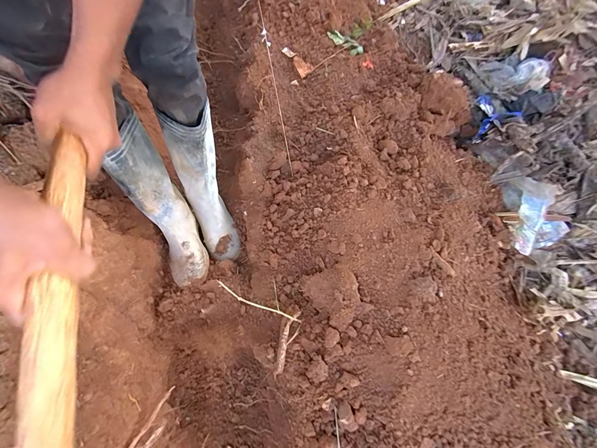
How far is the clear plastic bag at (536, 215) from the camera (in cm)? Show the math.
Edges: (525, 176), (544, 247)
Physical span ≈ 22.0 cm
Span in pixels = √((544 - 525)² + (247 - 176)²) = 73 px
Focal length ≈ 290 px
Distance = focal length · physical span / span in pixels = 290 · 22.0 / 73 = 87.4 cm
